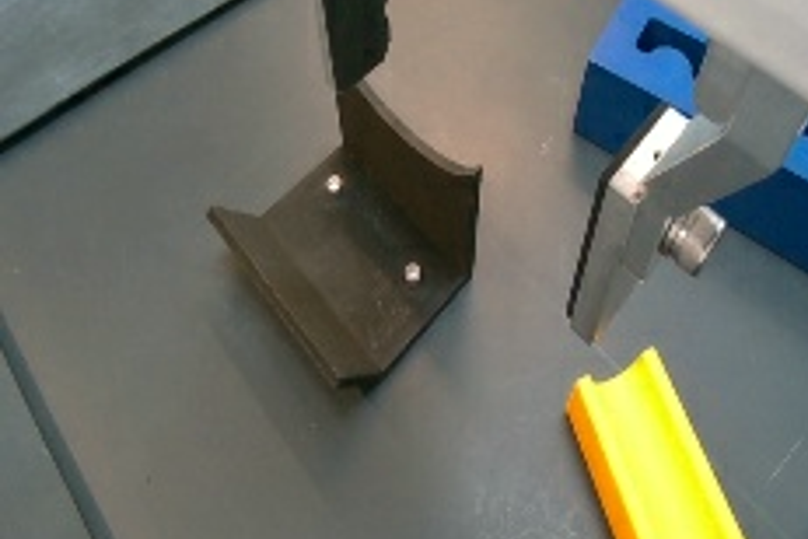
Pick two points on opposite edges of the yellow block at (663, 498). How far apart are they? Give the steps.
Real size ≈ 5.1 cm
Endpoints: (611, 523), (713, 476)
Size in pixels = √((713 - 611)² + (523 - 476)²) = 112 px
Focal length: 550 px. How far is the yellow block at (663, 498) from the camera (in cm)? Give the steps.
Distance from the camera = focal length × real size / size in pixels = 550 × 5.1 / 112 = 25.0 cm
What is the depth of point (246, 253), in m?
0.303
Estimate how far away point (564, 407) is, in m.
0.307
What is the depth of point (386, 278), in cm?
33.4
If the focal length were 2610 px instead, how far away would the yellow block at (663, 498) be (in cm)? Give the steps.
Distance from the camera = focal length × real size / size in pixels = 2610 × 5.1 / 112 = 118.8 cm
